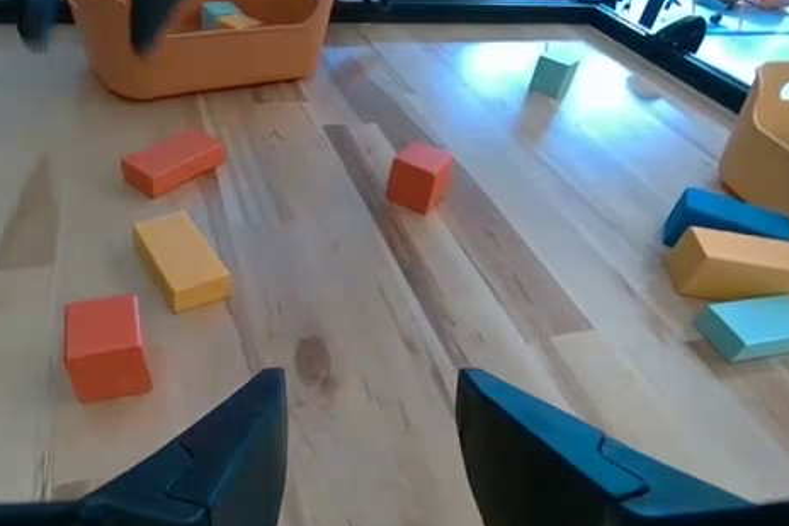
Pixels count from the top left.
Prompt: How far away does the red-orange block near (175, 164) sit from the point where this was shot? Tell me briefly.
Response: Estimated at 33.9 cm.

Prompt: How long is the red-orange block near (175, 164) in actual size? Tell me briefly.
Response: Approximately 6.6 cm.

